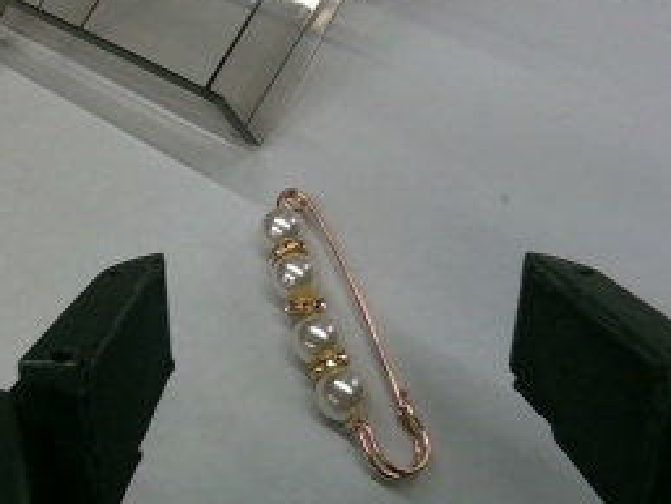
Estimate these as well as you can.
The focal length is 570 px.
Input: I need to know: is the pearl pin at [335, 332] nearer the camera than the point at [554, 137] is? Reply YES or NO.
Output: YES
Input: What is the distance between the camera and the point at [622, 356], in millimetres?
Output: about 73 mm
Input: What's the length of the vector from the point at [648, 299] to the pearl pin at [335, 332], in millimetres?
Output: about 77 mm
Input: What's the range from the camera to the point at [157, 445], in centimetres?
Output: about 12.3 cm
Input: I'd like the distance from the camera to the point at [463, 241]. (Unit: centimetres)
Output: about 15.0 cm
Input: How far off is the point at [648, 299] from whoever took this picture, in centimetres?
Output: about 14.3 cm
